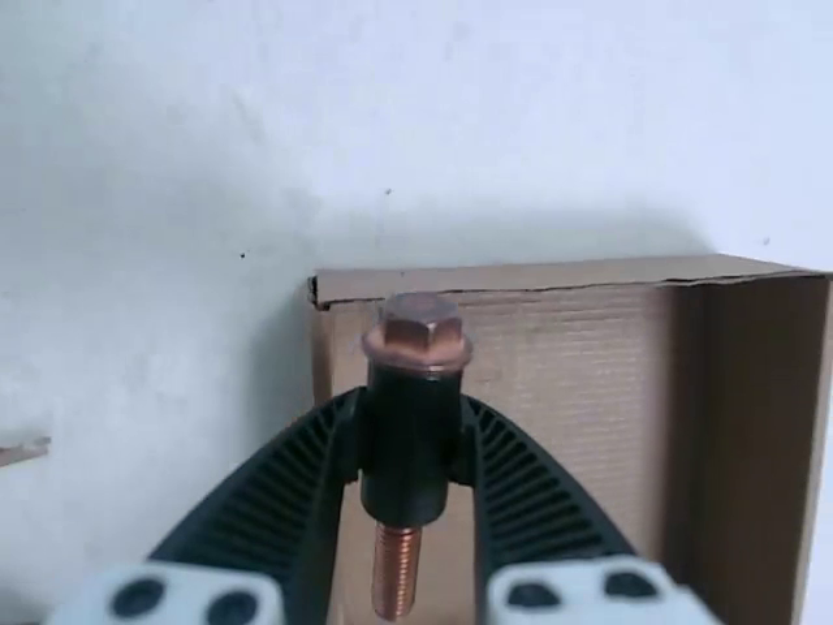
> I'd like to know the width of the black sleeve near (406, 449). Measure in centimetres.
2.0 cm
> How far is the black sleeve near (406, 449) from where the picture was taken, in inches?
4.7 in
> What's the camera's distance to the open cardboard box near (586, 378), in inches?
8.5 in
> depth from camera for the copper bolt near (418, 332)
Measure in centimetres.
11.0 cm
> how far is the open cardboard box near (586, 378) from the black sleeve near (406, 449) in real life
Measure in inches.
4.6 in
